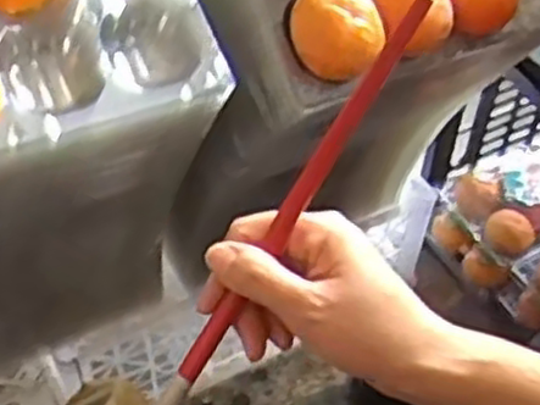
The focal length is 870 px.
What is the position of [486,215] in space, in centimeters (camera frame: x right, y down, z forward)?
(27.4, 1.6, 108.8)

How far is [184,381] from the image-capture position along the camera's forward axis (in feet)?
1.376

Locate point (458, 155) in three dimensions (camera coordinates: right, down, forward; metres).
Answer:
(0.247, -0.061, 1.127)

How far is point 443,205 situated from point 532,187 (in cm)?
11.6

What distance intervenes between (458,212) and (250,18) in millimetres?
616

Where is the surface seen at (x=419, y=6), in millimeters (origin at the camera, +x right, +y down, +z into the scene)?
(72, -94, 413)

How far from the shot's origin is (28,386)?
2.726 ft

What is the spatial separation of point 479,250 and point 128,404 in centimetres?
46.2

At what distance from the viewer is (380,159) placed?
0.856 meters

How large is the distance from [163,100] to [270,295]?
0.162 m

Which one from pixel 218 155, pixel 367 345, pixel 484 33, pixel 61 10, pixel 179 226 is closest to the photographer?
pixel 367 345

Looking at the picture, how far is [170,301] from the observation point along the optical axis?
2.914ft

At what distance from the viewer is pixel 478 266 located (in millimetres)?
1086

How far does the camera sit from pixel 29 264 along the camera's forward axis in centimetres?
66.5

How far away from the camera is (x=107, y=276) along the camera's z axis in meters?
0.739

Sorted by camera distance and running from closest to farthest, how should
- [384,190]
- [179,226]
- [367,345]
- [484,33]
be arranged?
1. [367,345]
2. [484,33]
3. [179,226]
4. [384,190]

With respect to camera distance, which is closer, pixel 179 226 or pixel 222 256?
pixel 222 256

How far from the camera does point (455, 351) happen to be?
403 mm

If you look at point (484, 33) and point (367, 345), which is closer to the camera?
point (367, 345)

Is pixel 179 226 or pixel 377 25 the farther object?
pixel 179 226

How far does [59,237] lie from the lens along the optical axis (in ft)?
2.113

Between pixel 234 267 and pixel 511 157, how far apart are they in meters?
0.797
